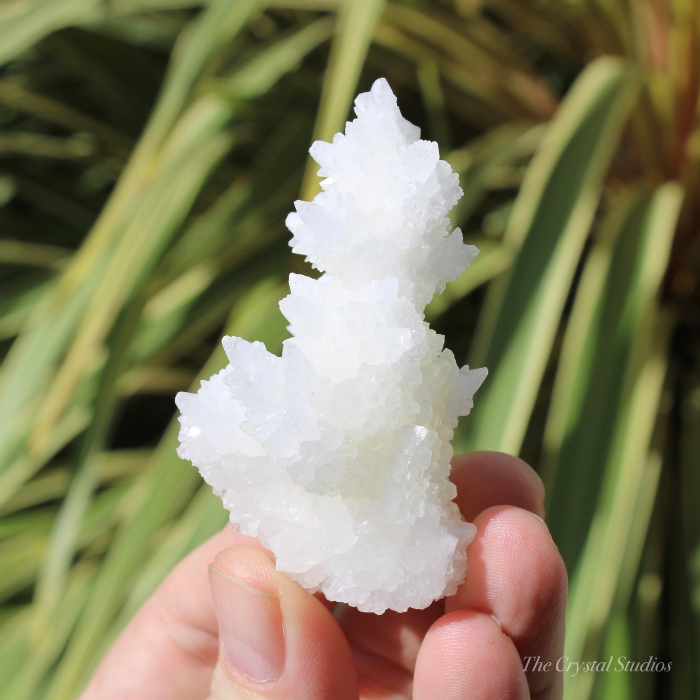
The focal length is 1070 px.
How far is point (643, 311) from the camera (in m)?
0.205
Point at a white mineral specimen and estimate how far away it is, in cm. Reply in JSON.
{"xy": [353, 381], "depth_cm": 14.1}
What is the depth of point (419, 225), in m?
0.142
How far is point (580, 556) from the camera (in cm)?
18.5
